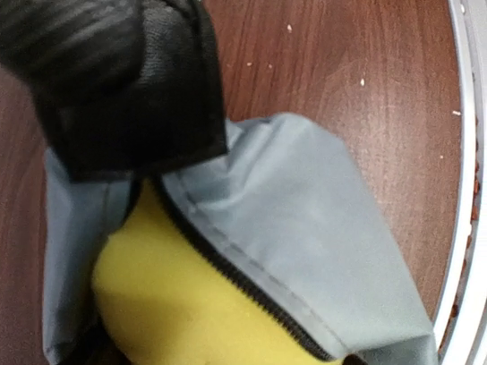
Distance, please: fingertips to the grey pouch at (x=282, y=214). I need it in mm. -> 60
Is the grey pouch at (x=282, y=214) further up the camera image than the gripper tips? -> yes
